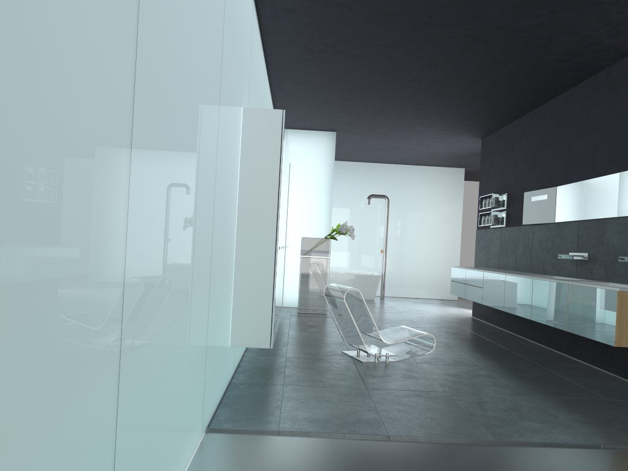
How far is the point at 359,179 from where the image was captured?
1540cm

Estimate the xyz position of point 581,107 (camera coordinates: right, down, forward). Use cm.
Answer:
(369, -193, 749)

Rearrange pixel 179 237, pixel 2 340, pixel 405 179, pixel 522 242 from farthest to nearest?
1. pixel 405 179
2. pixel 522 242
3. pixel 179 237
4. pixel 2 340

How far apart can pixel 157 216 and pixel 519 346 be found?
709cm

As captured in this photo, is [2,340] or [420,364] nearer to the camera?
[2,340]

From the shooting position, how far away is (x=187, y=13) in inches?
101

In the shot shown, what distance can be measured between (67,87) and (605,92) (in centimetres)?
723

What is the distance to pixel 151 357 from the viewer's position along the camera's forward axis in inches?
88.6

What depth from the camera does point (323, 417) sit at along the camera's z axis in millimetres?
4235

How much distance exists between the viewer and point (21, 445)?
1.19m

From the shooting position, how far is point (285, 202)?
6702 millimetres

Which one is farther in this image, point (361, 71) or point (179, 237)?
point (361, 71)

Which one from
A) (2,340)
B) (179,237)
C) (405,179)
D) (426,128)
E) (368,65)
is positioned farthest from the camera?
(405,179)

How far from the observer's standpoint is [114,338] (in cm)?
177

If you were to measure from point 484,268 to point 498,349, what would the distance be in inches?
88.8

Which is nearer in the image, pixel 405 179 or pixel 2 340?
pixel 2 340

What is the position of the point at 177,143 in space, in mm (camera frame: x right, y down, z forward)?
(-628, -480, 2503)

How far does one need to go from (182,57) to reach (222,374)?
286 cm

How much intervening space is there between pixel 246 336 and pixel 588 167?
5165 mm

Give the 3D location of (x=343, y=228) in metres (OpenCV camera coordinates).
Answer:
(0.57, -0.37, 10.51)

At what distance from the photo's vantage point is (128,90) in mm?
1771

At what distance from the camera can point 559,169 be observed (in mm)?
8035

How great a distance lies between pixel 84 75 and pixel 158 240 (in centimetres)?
94
